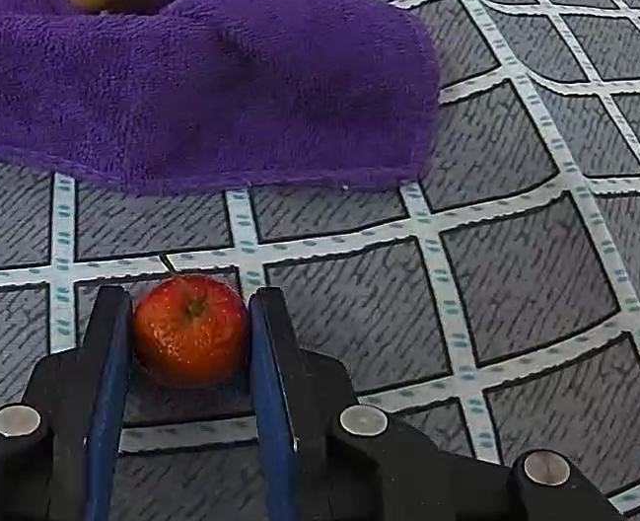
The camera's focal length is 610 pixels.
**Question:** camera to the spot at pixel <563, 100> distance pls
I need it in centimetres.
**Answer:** 17.2

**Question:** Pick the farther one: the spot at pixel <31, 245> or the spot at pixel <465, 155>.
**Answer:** spot at pixel <465, 155>

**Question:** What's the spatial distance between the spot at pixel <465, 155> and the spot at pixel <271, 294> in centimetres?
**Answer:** 7.2

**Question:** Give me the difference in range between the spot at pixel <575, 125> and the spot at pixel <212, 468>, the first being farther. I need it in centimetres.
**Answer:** 5.0

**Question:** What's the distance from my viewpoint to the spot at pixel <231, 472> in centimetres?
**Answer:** 11.7

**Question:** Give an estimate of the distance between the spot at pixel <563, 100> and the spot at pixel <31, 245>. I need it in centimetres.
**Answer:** 15.6

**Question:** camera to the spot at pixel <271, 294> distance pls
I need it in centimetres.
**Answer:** 11.3

